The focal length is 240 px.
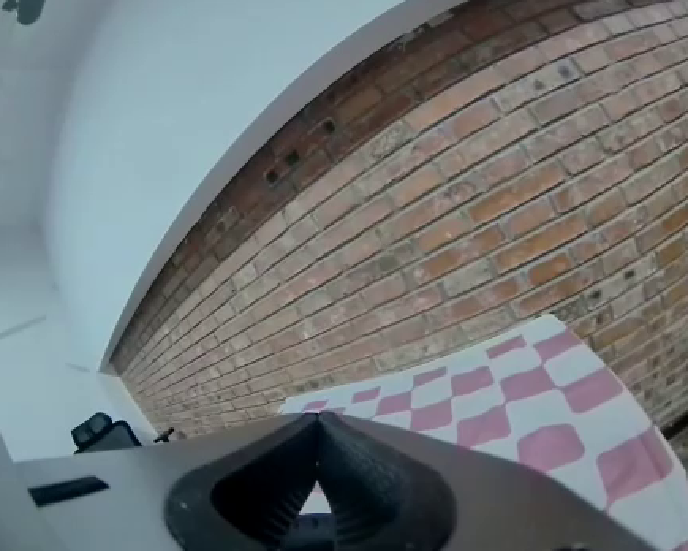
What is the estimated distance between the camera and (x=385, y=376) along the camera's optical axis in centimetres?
61.9

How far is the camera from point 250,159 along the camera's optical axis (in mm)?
607

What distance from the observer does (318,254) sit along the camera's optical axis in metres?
0.609

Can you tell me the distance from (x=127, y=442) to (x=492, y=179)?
247.8 cm

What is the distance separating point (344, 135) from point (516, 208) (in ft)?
1.334

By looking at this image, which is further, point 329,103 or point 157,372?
point 157,372

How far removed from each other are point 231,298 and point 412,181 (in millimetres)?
642

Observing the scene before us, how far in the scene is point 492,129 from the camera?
0.422 m

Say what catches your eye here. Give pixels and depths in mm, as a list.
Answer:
- brick wall [529, 179]: 421 mm

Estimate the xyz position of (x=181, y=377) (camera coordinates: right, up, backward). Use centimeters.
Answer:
(-84.8, -52.3, -101.8)

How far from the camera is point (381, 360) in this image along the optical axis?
616 millimetres

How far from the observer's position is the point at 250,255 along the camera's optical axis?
2.231 feet

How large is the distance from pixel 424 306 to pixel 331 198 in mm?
337

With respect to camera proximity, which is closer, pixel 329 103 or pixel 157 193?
pixel 329 103

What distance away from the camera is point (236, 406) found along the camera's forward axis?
0.897m

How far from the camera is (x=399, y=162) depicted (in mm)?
500

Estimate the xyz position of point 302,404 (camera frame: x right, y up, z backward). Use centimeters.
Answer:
(-12.6, -40.5, -67.9)
